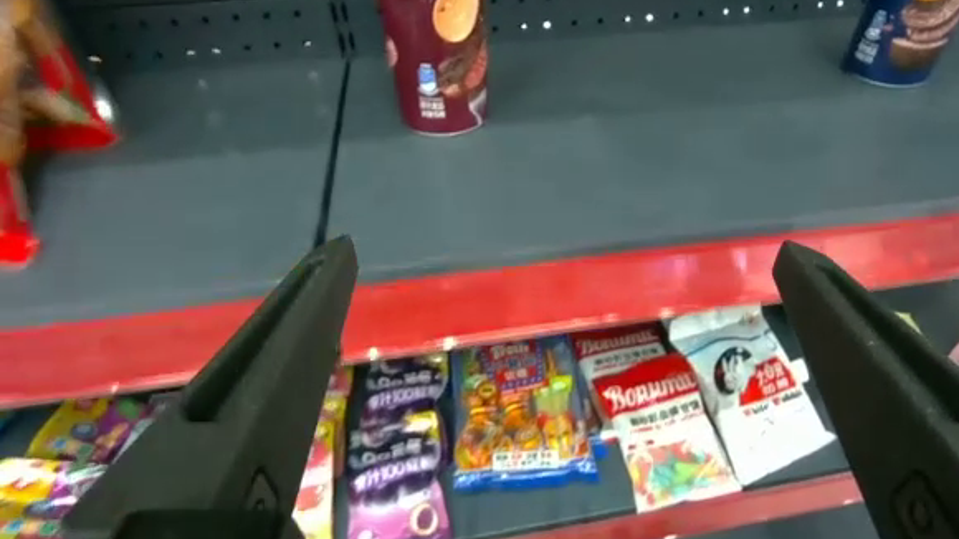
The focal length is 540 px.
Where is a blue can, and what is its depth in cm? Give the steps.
Position in the image: (916, 2)
Edges: (866, 6), (947, 40)
Size in the image = √((947 - 866)² + (40 - 6)²) = 88 px
True size ≈ 6.2 cm
Distance = focal length · true size / size in the image = 540 · 6.2 / 88 = 38.0 cm
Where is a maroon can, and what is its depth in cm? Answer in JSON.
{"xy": [427, 2], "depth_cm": 31.4}
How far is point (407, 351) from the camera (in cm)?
28.8
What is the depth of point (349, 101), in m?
0.421
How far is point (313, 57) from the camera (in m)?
0.480
